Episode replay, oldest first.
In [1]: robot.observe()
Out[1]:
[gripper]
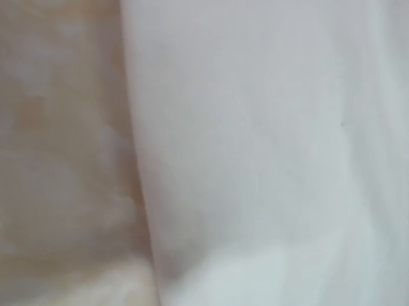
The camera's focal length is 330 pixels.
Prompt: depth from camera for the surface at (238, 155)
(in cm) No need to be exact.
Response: 12 cm

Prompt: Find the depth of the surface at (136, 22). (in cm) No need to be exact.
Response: 10 cm

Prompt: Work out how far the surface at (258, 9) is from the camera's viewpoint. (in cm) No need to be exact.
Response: 11 cm

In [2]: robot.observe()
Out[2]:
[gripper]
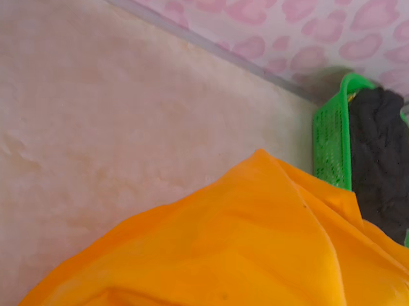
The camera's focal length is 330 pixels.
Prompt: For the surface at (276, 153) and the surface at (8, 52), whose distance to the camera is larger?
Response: The surface at (276, 153)

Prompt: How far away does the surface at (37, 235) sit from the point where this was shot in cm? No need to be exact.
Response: 34 cm

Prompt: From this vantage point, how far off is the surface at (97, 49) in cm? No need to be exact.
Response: 45 cm

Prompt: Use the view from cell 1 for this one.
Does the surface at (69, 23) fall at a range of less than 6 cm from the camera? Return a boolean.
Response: False

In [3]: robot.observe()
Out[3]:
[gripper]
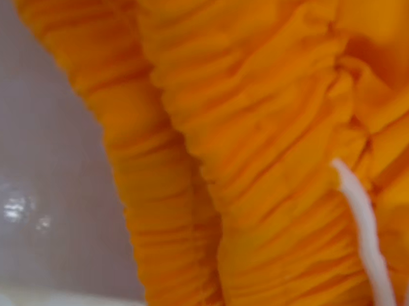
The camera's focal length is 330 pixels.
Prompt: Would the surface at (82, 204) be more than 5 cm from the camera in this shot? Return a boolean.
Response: True

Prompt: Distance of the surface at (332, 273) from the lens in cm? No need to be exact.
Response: 8 cm

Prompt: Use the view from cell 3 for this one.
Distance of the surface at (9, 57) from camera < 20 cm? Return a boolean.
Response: True

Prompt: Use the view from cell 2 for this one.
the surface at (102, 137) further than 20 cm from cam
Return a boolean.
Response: True

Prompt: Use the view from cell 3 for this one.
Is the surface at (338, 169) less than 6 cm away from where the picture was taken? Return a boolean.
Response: False

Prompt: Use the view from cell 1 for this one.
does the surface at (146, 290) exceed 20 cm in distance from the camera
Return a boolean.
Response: False

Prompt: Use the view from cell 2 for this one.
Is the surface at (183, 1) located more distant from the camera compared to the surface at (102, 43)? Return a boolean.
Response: True

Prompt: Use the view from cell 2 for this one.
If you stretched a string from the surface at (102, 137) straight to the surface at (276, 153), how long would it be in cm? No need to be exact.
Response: 32 cm

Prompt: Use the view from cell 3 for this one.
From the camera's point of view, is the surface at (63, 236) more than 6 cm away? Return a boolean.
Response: True

